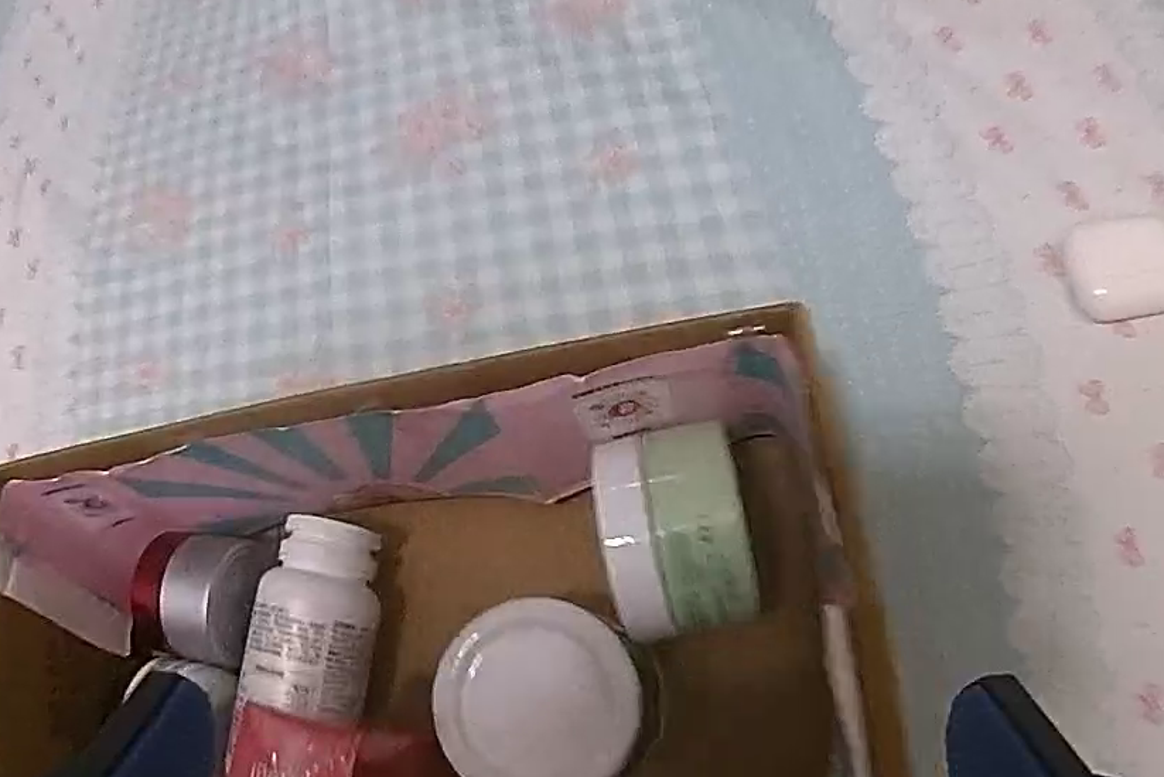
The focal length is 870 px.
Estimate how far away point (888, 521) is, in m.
0.30
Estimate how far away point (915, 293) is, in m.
0.32
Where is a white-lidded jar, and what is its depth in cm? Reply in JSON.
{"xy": [540, 701], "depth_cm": 26.5}
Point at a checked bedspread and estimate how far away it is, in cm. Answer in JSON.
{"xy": [516, 34], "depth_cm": 40.5}
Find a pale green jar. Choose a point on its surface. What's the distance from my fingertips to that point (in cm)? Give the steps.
Where the fingertips would meet: at (582, 677), depth: about 12.9 cm
Pale green jar: at (681, 525), depth: about 26.3 cm
Forward = object depth - fingertip depth = 26.3 - 12.9 = 13.4 cm
Right of the fingertips: about 3.1 cm
Down from the fingertips: about -1.0 cm
Total distance = sqrt(forward^2 + right^2 + down^2) = sqrt(13.4^2 + 3.1^2 + (-1.0)^2) = 13.8 cm
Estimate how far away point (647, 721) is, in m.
0.28
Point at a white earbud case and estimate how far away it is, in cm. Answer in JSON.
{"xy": [1118, 268], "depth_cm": 29.3}
